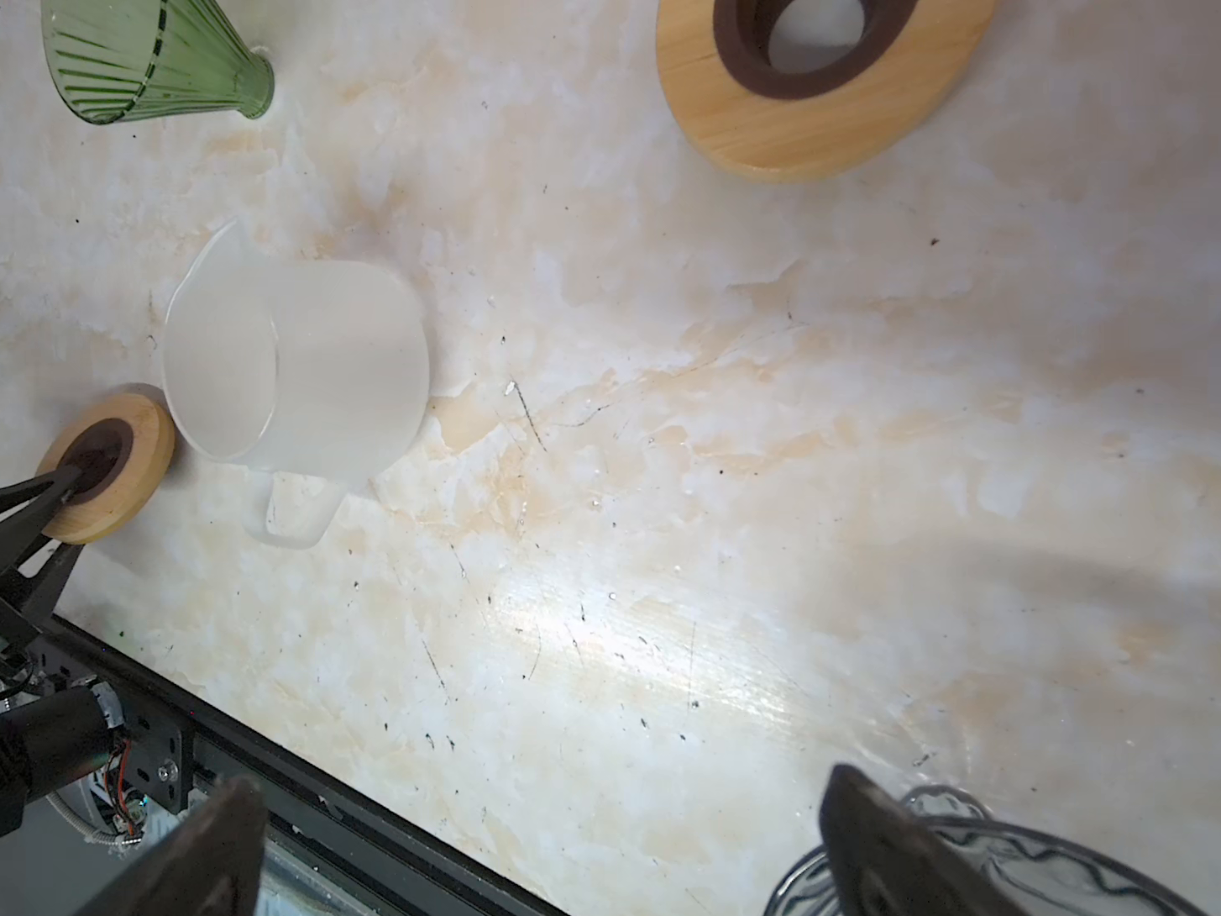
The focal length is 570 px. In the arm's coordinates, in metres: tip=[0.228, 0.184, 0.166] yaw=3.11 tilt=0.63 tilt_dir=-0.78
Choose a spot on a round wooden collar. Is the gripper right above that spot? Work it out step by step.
Round wooden collar: pixel (784, 128)
Going straight down, the gripper lands at: (712, 588)
Error right in the image ≈ 0.026 m
Error up in the image ≈ 0.151 m
Image right, in the arm's axes = (cos(yaw), sin(yaw)) = (cos(3.11), sin(3.11)) = (-1.000, 0.032)
Image up, in the arm's axes = (-sin(yaw), cos(yaw)) = (-0.032, -1.000)
Move = error right × image right + error up × image up = 0.026 × (-1.000, 0.032) + 0.151 × (-0.032, -1.000) = (-0.031, -0.150) m
New position = tip + move = (0.228, 0.184) + (-0.031, -0.150) = (0.197, 0.034) m
Length of the move = √((-0.031)² + (-0.150)²) = 0.153 m
Lined up (within 0.02 m)? 0.153 ≥ 0.02, so no
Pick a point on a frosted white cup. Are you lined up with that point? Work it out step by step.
Frosted white cup: pixel (291, 344)
Going straight down, the gripper lands at: (712, 588)
Error right in the image ≈ -0.150 m
Error up in the image ≈ 0.092 m
Image right, in the arm's axes = (cos(yaw), sin(yaw)) = (cos(3.11), sin(3.11)) = (-1.000, 0.032)
Image up, in the arm's axes = (-sin(yaw), cos(yaw)) = (-0.032, -1.000)
Move = error right × image right + error up × image up = -0.150 × (-1.000, 0.032) + 0.092 × (-0.032, -1.000) = (0.147, -0.097) m
New position = tip + move = (0.228, 0.184) + (0.147, -0.097) = (0.375, 0.087) m
Length of the move = √(0.147² + (-0.097)²) = 0.176 m
Lined up (within 0.02 m)? 0.176 ≥ 0.02, so no
